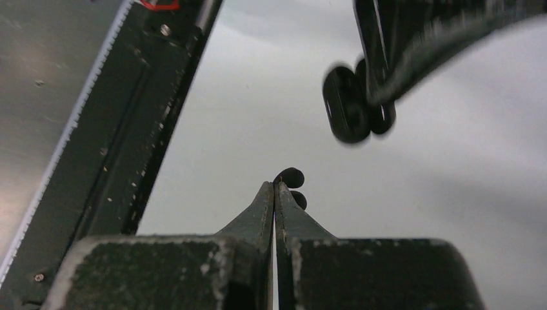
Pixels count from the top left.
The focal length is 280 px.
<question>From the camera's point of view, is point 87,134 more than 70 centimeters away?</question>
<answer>No</answer>
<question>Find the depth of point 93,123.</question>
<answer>That's 40.9 centimeters.</answer>
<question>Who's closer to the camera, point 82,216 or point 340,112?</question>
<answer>Point 340,112 is closer.</answer>
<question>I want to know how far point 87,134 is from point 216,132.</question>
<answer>~18.7 centimeters</answer>
